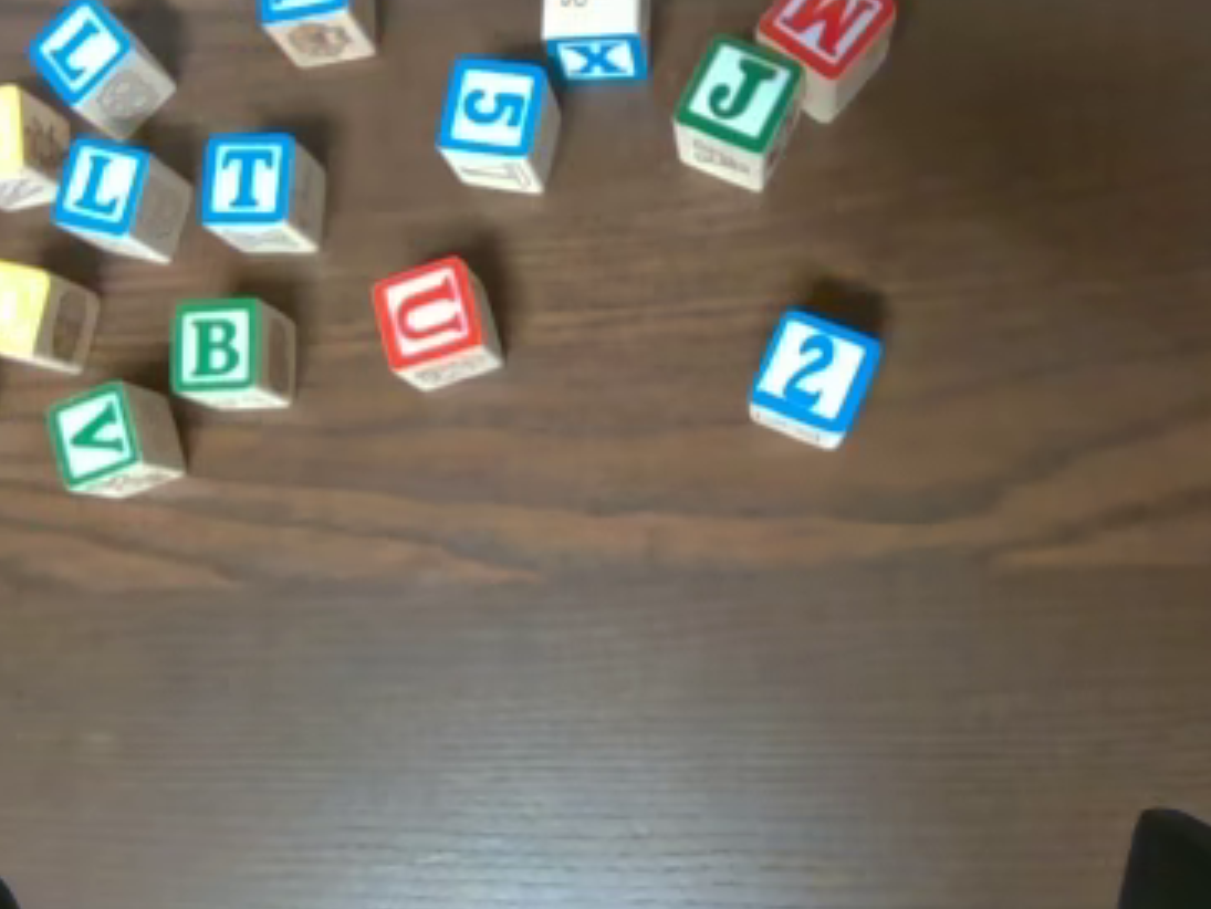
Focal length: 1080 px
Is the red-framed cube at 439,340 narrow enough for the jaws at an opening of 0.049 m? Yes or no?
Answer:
Yes
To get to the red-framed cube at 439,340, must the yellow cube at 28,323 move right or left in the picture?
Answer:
Right
